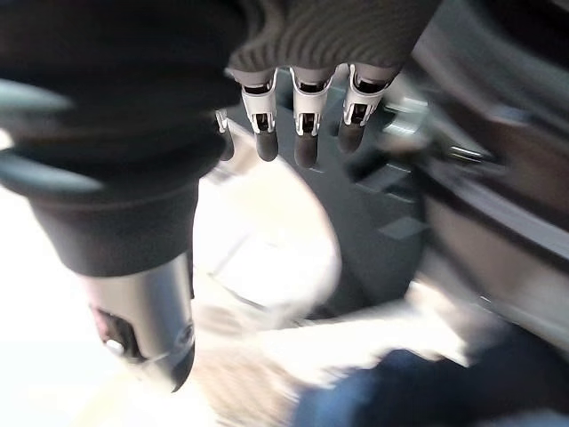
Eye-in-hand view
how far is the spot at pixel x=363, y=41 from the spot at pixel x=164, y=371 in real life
11.6 centimetres.
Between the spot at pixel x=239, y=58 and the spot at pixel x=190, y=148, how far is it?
2.9 centimetres.
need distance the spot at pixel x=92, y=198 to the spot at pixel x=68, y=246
1.8 centimetres.
